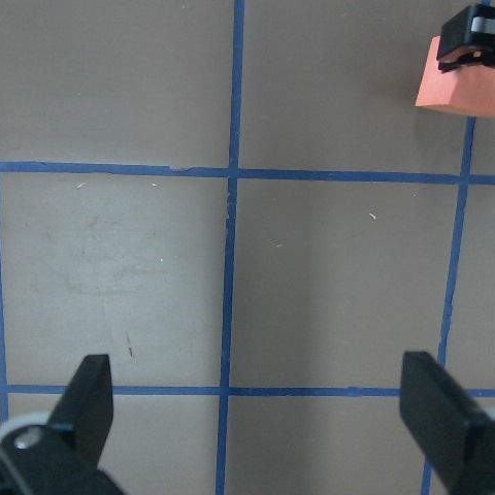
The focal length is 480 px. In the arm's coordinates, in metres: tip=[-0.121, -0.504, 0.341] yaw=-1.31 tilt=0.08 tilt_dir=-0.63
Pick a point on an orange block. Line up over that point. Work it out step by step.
Orange block: at (467, 88)
Spot straight below the gripper: (220, 231)
Error right in the image ~ 0.212 m
Error up in the image ~ 0.129 m
Image right, in the arm's axes = (cos(yaw), sin(yaw)) = (cos(-1.31), sin(-1.31)) = (0.258, -0.966)
Image up, in the arm's axes = (-sin(yaw), cos(yaw)) = (0.966, 0.258)
Move = error right * image right + error up * image up = 0.212 * (0.258, -0.966) + 0.129 * (0.966, 0.258) = (0.179, -0.172) m
New position = tip + move = (-0.121, -0.504) + (0.179, -0.172) = (0.058, -0.676) m
Distance to move = sqrt(0.179**2 + (-0.172)**2) = 0.248 m
Already lined up (within 0.02 m)? 0.248 >= 0.02, so no
